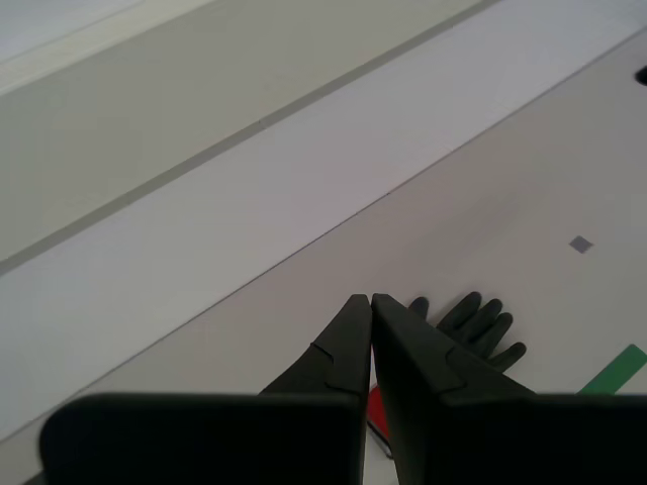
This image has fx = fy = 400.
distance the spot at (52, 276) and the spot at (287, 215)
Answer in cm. 29.1 cm
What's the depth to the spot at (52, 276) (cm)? 42.9 cm
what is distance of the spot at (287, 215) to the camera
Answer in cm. 56.7 cm
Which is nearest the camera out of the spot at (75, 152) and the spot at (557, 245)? The spot at (75, 152)
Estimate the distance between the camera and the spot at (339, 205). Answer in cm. 61.4 cm
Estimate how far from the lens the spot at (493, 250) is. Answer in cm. 56.4 cm
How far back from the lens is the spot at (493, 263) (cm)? 55.4 cm
